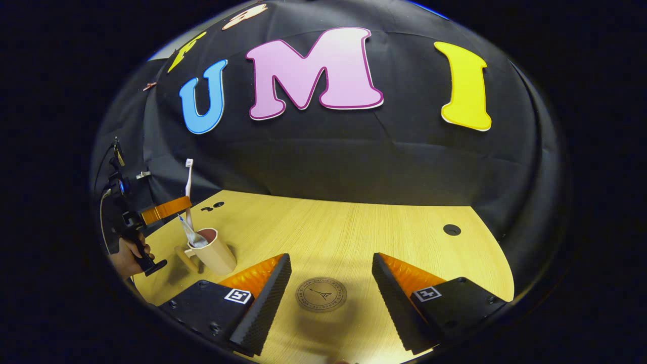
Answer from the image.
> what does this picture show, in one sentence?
a gripper reaches over a wooden table with a mug holding a toothbrush and a round brown disc, in front of a black backdrop with colorful letters.
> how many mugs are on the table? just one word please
one
> How far is the spot at <191, 233> away from the cup at <213, 250>?
Roughly 6.1 centimeters in a straight line.
> The surface at <264, 245> or the cup at <213, 250>, farther from camera?
I'd go with the surface at <264, 245>.
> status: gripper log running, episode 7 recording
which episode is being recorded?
episode 7
> closer to camera: the surface at <406, 275> or the spot at <191, 233>?
The surface at <406, 275> is nearer the lens.
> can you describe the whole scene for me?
a wide fisheye view looks over a light wooden table with a black cloth backdrop behind it, where big colorful letters spell out umi. a mug with a toothbrush in it sits on the left, and a round brown disc with a dark design lies between the two black and orange gripper fingers. at the far left, a hand is holding a dark device.
